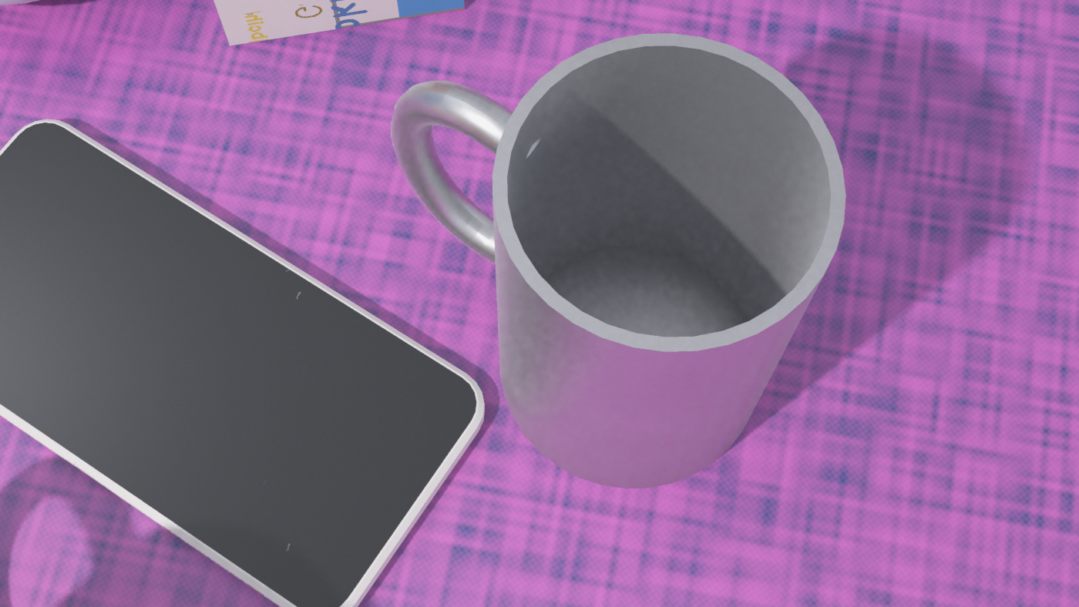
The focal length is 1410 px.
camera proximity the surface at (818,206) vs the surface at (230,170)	the surface at (818,206)
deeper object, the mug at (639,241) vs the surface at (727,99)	the mug at (639,241)
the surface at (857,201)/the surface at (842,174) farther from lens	the surface at (857,201)
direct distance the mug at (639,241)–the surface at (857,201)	0.07 m
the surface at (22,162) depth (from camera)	0.39 m
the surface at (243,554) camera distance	0.36 m
